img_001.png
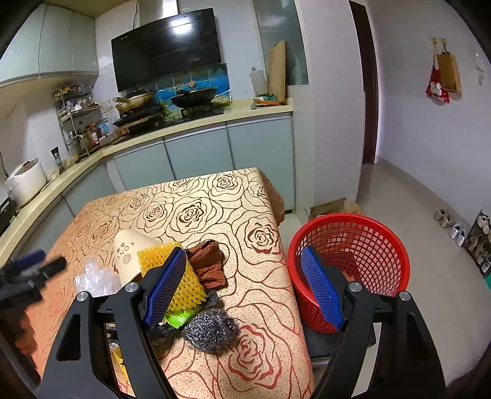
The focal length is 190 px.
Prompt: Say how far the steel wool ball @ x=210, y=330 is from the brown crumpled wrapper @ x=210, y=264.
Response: It's about 10.6 cm.

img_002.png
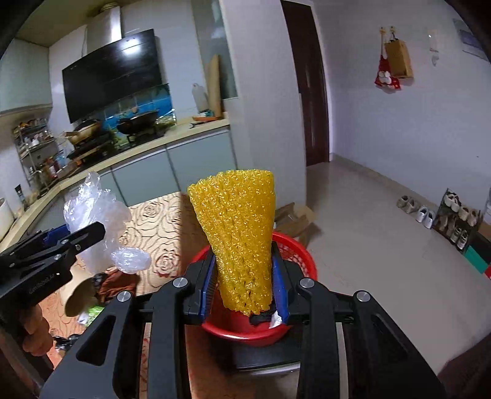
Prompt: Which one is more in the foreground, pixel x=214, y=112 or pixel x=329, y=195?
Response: Pixel x=214, y=112 is nearer the lens.

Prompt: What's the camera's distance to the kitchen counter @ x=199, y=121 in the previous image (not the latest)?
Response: The depth is 95.1 cm.

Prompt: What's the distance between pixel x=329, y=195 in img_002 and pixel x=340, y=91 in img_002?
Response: Somewhere around 118.5 cm.

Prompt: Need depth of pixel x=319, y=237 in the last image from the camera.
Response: Looks like 118.9 cm.

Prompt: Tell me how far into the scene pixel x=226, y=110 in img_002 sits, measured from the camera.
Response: The depth is 100.2 cm.

